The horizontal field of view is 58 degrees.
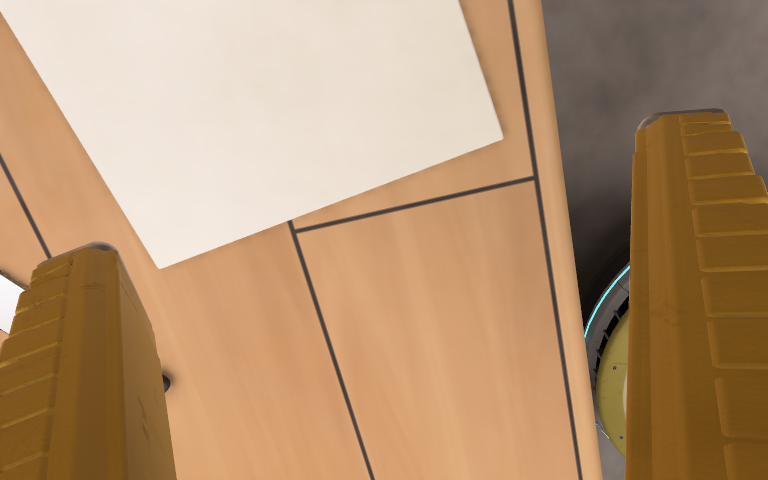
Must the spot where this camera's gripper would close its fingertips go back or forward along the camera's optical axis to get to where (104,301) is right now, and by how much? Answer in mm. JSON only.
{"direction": "back", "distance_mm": 31}

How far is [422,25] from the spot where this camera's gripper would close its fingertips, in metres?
0.16

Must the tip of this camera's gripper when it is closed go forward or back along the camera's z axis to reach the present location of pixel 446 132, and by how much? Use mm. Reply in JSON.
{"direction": "forward", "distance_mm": 149}

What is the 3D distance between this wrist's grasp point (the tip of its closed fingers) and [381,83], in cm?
15.4

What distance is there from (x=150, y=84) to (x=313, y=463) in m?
0.23

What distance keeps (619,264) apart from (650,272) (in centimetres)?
94.0

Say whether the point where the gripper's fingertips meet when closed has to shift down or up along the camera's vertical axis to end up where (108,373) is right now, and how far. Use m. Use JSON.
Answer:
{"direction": "down", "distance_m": 0.024}

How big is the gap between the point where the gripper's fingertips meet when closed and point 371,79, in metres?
0.15

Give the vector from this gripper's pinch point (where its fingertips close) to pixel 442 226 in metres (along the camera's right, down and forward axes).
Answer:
(0.030, -0.004, 0.172)

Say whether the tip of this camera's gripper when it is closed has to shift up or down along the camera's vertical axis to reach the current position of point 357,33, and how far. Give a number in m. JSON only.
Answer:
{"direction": "up", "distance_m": 0.086}

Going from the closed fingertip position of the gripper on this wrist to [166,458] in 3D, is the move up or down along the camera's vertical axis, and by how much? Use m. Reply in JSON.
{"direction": "down", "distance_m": 0.040}

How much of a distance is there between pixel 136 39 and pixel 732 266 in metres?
0.27

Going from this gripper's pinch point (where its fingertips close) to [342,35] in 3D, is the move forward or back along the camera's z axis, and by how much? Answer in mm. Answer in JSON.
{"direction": "forward", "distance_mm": 129}

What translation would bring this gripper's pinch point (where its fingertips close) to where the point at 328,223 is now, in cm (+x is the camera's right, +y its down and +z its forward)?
(-2.6, -0.6, 17.0)

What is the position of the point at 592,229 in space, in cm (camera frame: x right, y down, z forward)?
(35.1, -1.8, 117.1)

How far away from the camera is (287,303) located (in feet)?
1.17

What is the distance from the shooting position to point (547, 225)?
34.2 cm

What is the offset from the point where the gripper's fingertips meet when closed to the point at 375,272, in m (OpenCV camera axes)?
(-0.003, 0.019, 0.183)

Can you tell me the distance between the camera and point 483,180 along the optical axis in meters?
0.33

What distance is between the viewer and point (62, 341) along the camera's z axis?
12.2cm
